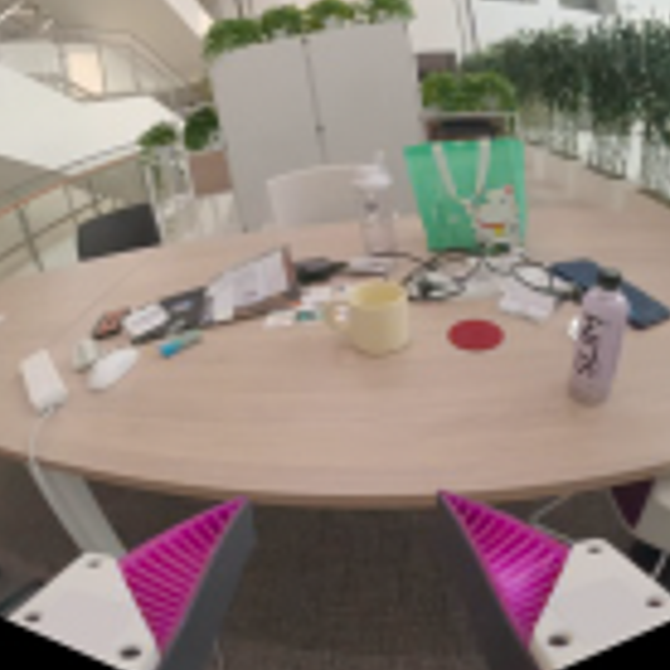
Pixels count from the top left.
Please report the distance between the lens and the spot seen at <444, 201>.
90.7 cm
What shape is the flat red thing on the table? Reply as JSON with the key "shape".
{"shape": "round"}
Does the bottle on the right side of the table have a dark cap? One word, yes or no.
Yes
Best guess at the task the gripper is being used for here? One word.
Tidying
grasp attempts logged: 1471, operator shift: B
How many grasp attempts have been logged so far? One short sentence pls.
1471 grasp attempts have been logged.
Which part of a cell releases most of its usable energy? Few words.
The mitochondria
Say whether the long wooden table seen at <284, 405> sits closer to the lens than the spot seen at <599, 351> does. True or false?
false
